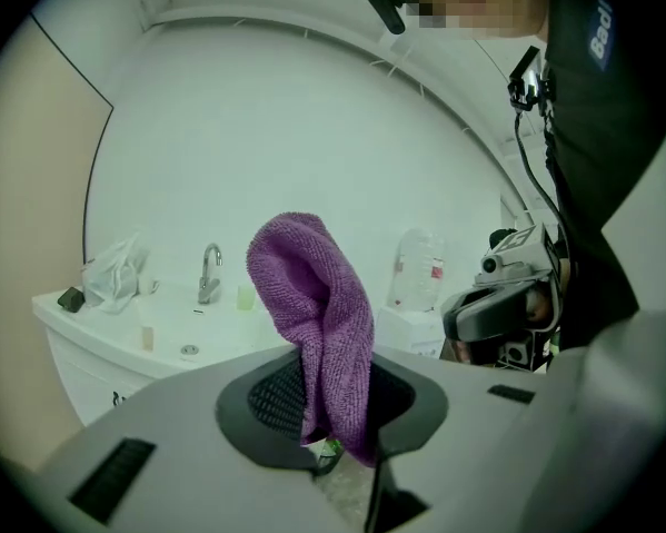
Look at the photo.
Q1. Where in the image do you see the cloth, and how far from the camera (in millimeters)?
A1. [318, 313], 97 mm

